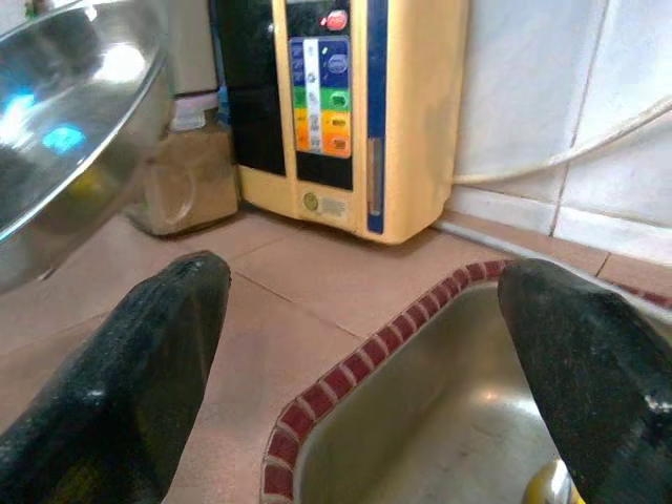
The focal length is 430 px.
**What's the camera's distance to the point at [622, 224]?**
40.0 centimeters.

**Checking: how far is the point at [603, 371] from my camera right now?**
6.5 centimeters.

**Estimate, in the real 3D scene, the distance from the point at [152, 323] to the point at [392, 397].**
28.1 centimeters.

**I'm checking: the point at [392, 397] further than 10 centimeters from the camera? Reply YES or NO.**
YES.

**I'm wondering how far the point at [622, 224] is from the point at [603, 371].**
41.0 centimeters.

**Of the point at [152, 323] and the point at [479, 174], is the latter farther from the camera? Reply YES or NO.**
YES.

